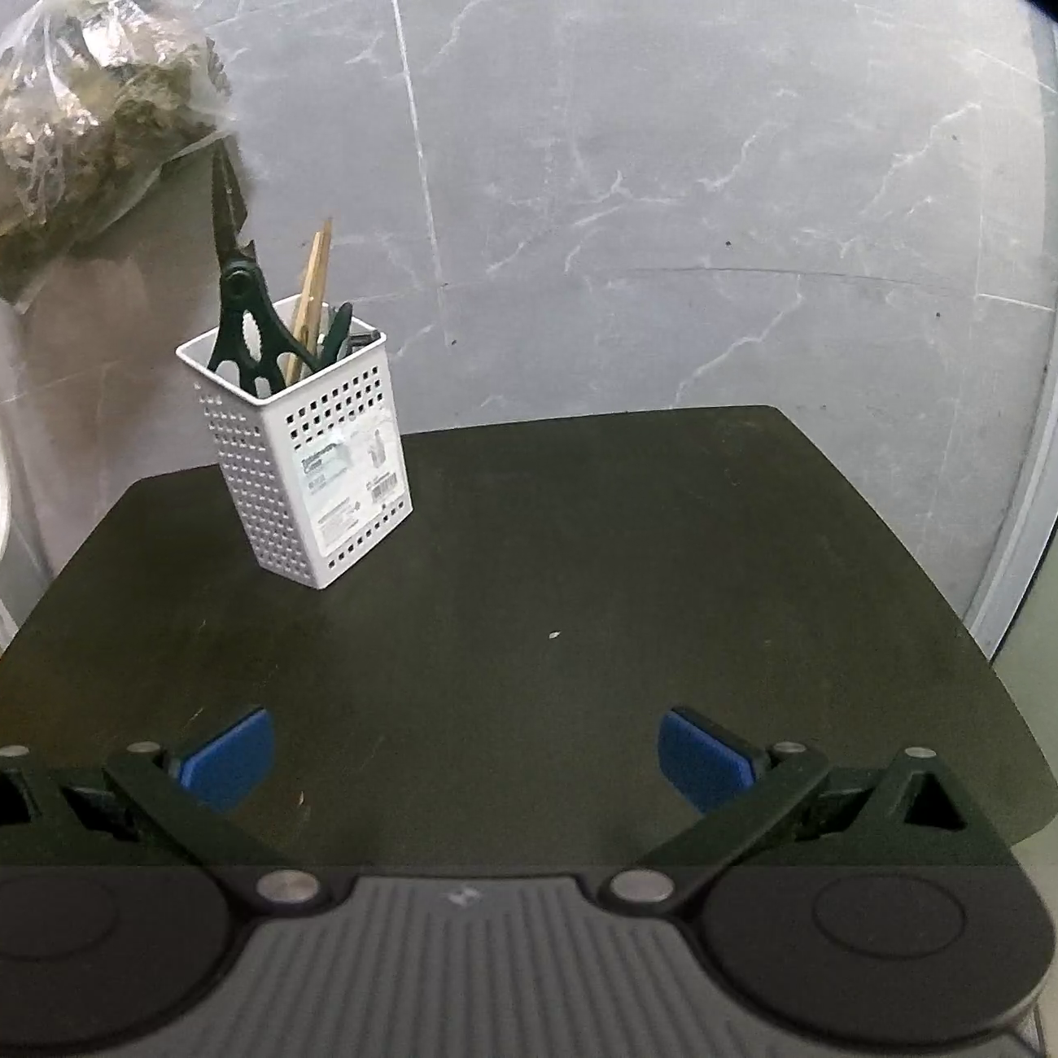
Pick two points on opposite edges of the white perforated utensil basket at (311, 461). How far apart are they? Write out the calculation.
Real size ≈ 12.5 cm
Opposite edges: (224, 475), (395, 409)
Size in the image = √((395 - 224)² + (475 - 409)²) = 183 px
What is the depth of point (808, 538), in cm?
37.8
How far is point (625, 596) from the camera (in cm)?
36.0
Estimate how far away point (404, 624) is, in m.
0.368
